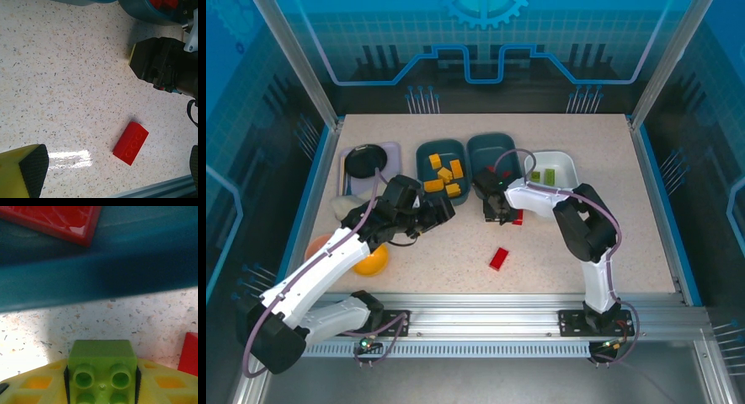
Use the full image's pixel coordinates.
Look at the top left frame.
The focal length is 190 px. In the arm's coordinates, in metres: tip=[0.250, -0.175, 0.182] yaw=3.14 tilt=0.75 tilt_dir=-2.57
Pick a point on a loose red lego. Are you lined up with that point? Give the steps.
Loose red lego: at (130, 142)
Where the gripper would land if lowered straight down: (33, 104)
Offset right in the image ≈ 0.139 m
Offset up in the image ≈ -0.076 m
Image right, in the arm's axes = (cos(yaw), sin(yaw)) = (cos(3.14), sin(3.14)) = (-1.000, 0.002)
Image up, in the arm's axes = (-sin(yaw), cos(yaw)) = (-0.002, -1.000)
Move = offset right * image right + offset up * image up = 0.139 * (-1.000, 0.002) + (-0.076) * (-0.002, -1.000) = (-0.139, 0.076) m
Goal = tip + move = (0.250, -0.175) + (-0.139, 0.076) = (0.111, -0.099) m
Length of the move = sqrt((-0.139)^2 + 0.076^2) = 0.158 m
Lined up (within 0.02 m)? 0.158 >= 0.02, so no
